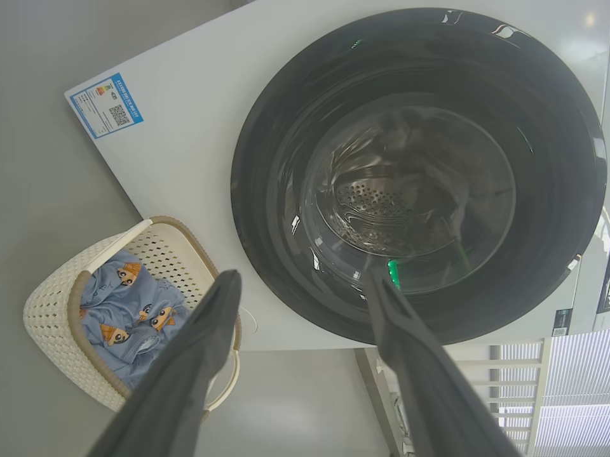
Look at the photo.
camera to pixel [248, 169] distance pls
Use inches.
=> 16.3
What is the Euclidean distance between pixel [504, 153] and pixel [276, 242] (inches)?
=> 12.8
distance from camera to pixel [577, 417] (inches)?
=> 63.7
What is the distance between the camera and pixel [4, 161] (inches)?
=> 15.3
Under 10 inches from the camera, pixel [22, 165]? Reply YES or NO.
=> NO.
Need depth of pixel [89, 420] from the camera. Use inches.
=> 17.2
Find the depth of pixel [504, 153]. Use inches.
=> 14.9
Estimate the distance between the camera and pixel [276, 242]. Use inches.
=> 18.8
